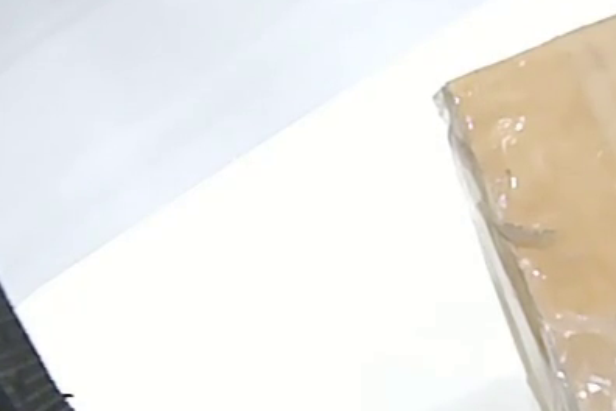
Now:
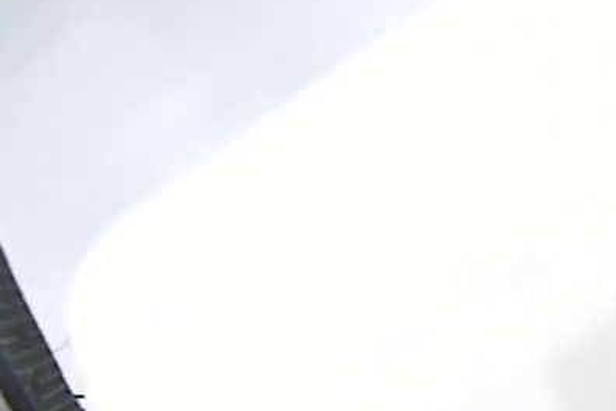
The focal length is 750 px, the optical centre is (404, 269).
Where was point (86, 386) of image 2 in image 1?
out of view
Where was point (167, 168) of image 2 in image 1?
[115, 205]
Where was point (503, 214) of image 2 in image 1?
[404, 303]
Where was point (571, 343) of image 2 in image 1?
out of view
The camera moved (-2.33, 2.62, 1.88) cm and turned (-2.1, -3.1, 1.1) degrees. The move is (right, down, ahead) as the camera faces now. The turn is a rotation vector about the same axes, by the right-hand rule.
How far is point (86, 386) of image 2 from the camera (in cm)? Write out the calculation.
In image 1: out of view, so can't triangulate
Depth ≈ 34.2 cm
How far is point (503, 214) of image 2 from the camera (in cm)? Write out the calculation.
In image 1: (404, 303)
Lens distortion: small
Without the rotation = (404, 303) rotated by (2.1, 3.1, -1.1) degrees = (445, 275)
Parallax in y = 275 − 214 = 61 px
Pixels from centre = 275 − 269 = 6 px
Depth = (focal length × move down − pixels from centre × move ahead) ÷ parallax = (750 × 2.62 − 6 × 1.88) ÷ 61 = (1965 − 11.28) ÷ 61 = 1953.72 ÷ 61 = 32.0 cm
